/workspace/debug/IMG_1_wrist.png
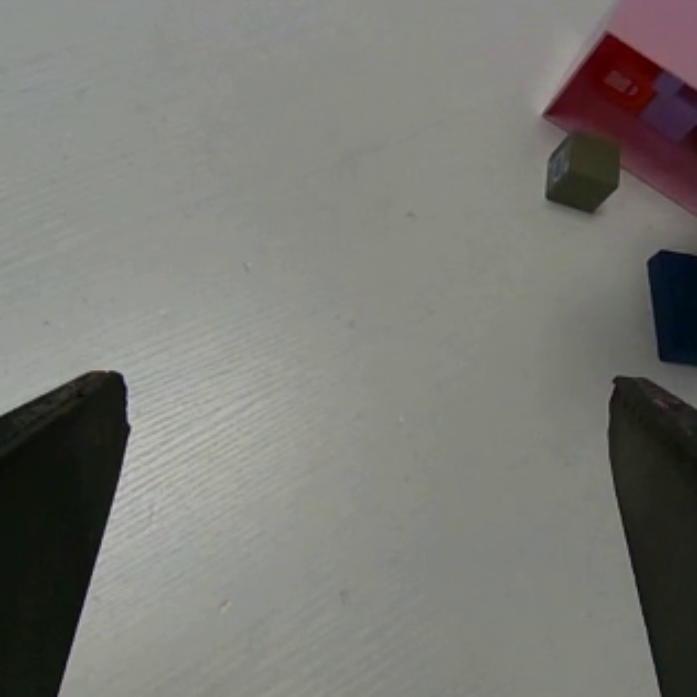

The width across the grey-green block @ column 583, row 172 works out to 4 cm.
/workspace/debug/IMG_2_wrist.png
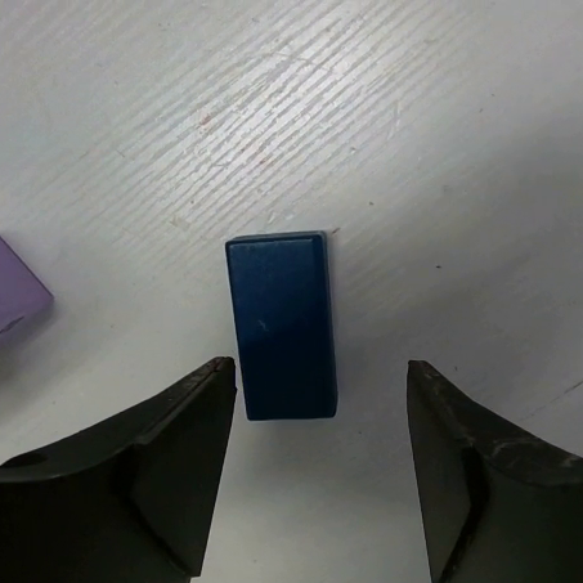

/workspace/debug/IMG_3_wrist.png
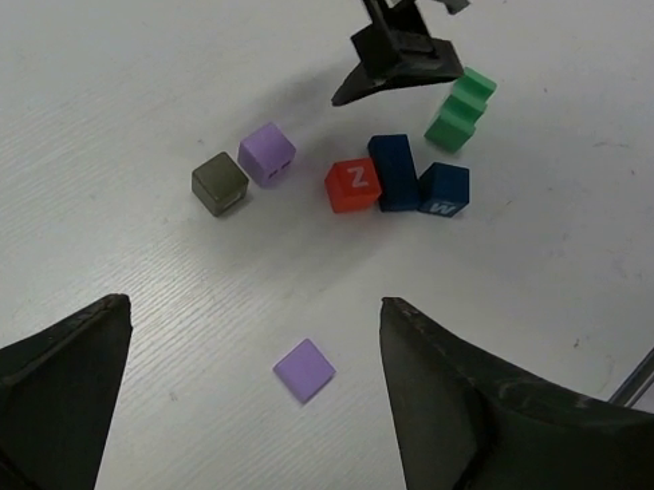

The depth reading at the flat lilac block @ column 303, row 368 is 35 cm.
